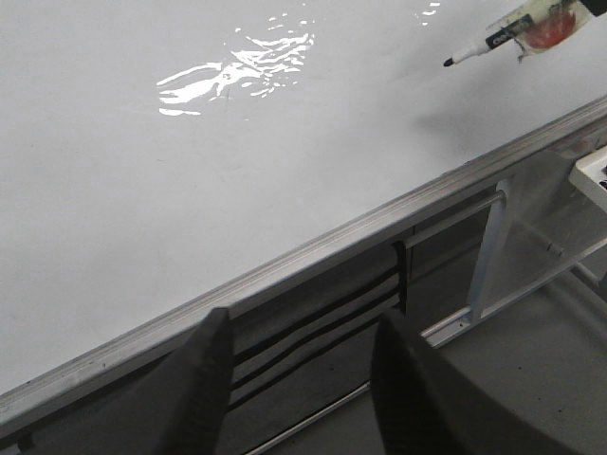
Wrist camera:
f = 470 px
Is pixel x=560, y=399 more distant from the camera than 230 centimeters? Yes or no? no
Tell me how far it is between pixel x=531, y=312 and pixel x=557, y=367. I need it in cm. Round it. 14
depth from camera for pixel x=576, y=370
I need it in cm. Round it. 109
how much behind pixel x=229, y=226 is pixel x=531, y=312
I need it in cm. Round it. 85
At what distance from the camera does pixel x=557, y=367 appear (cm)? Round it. 110
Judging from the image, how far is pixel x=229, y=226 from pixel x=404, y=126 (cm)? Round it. 16
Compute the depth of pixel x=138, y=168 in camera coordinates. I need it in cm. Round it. 32
